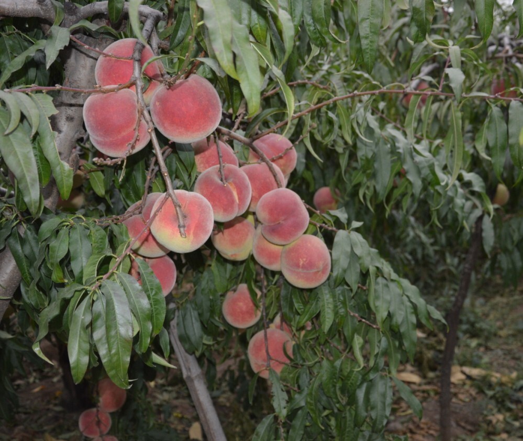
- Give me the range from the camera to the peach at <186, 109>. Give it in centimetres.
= 93.0
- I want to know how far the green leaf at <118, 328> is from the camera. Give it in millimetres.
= 856
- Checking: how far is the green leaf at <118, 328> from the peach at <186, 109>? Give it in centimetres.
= 27.4
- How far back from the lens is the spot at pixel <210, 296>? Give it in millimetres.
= 1331
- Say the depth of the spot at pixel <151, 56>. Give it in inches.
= 38.1
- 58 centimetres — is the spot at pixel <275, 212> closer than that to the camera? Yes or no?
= No.
